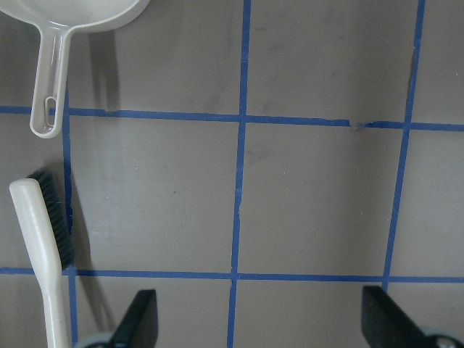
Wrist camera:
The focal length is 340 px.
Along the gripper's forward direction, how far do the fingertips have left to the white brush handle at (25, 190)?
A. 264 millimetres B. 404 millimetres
A. 264 millimetres
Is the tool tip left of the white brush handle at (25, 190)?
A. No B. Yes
A. No
